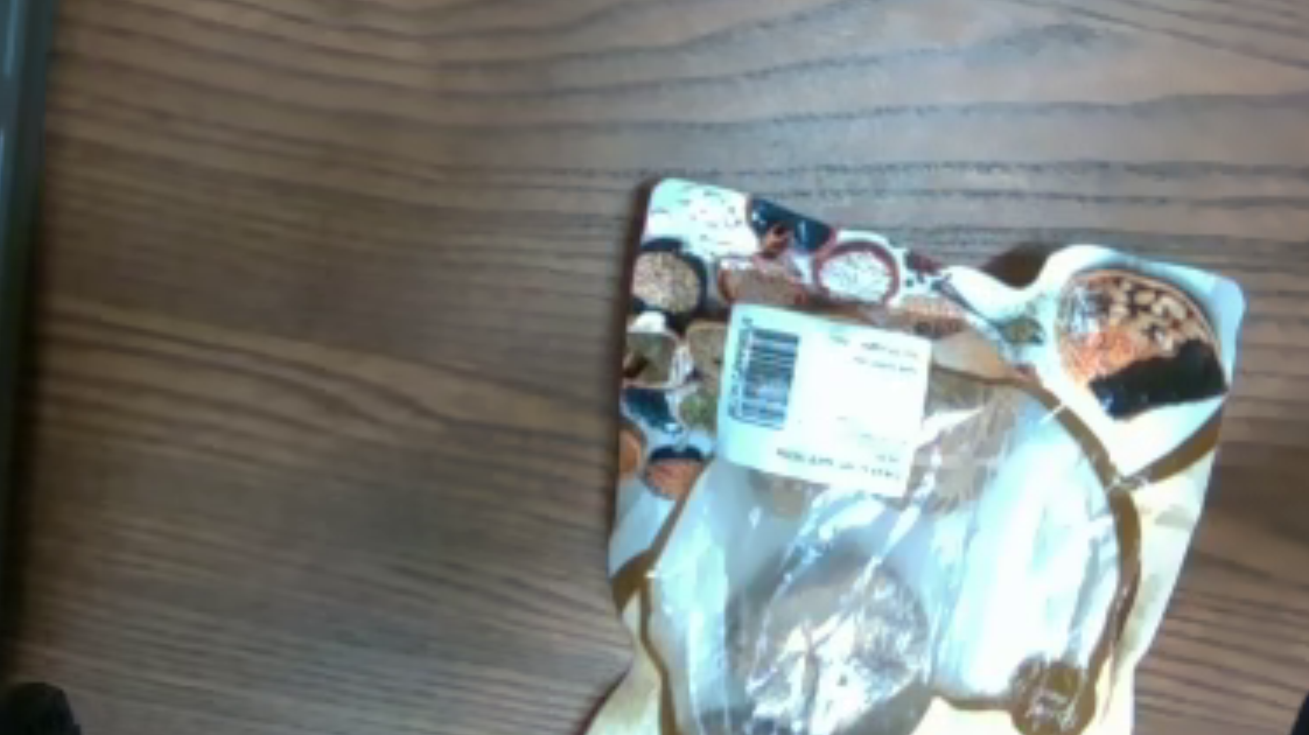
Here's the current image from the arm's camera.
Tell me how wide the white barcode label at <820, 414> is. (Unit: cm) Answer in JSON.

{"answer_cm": 5.0}

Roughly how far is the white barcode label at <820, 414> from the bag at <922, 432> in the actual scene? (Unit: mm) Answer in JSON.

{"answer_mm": 26}

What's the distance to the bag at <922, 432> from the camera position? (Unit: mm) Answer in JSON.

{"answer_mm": 288}

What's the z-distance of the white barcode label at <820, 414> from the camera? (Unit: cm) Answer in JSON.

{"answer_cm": 28.6}

